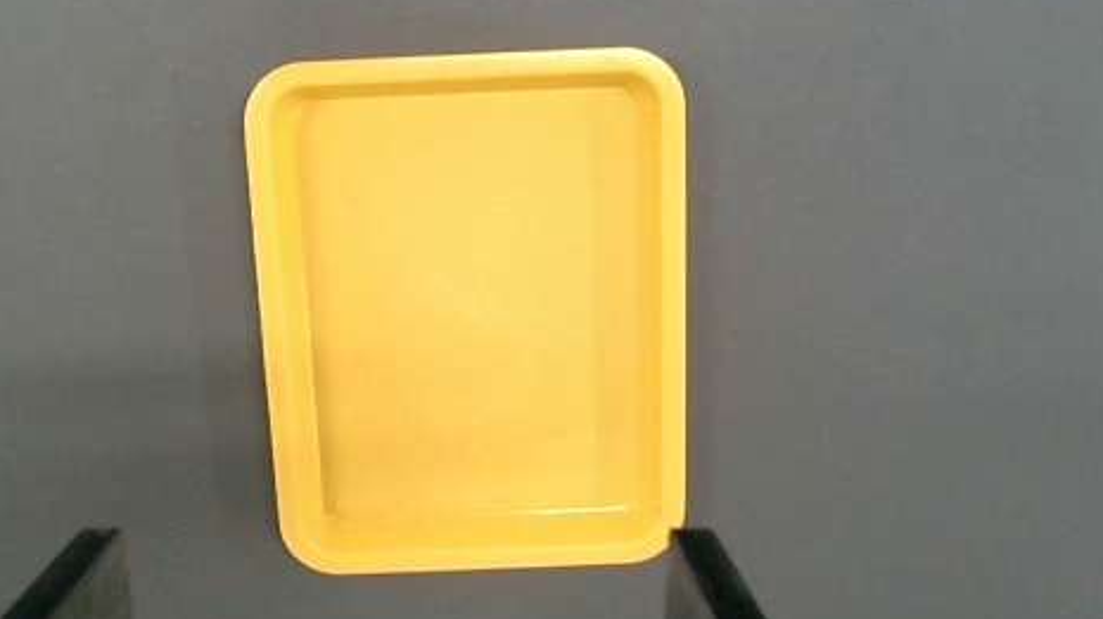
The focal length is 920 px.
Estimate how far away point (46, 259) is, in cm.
60.2
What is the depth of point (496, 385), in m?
0.608
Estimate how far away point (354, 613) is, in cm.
64.2
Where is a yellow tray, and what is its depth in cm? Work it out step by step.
Pixel: (473, 217)
Endpoints: (463, 56), (483, 568)
Size in pixels = sqrt((483 - 463)^2 + (568 - 56)^2) = 512 px
Real size ≈ 33.3 cm
Depth = focal length * real size / size in pixels = 920 * 33.3 / 512 = 59.8 cm
